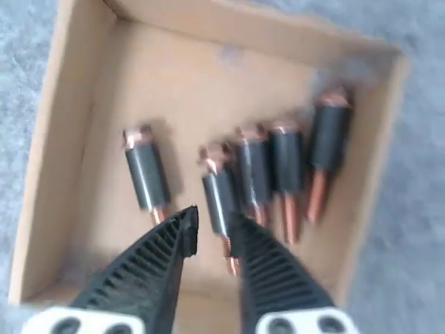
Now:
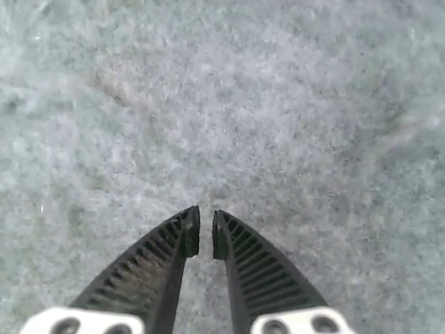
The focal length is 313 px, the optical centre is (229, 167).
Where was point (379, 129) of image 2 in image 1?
out of view
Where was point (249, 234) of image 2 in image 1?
on the gripper
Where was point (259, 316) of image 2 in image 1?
on the gripper
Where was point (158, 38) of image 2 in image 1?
out of view
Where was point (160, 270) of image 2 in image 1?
on the gripper
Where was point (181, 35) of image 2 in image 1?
out of view
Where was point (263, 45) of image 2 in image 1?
out of view
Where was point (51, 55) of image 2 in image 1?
out of view
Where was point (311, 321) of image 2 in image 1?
on the gripper
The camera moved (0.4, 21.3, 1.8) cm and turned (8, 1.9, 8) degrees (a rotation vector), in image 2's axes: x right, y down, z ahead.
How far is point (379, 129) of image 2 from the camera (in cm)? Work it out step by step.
In image 1: out of view, so can't triangulate
Depth ≈ 14.9 cm
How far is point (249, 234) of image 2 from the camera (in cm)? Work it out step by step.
In image 1: it moves with the camera, so can't triangulate
Depth ≈ 11.4 cm
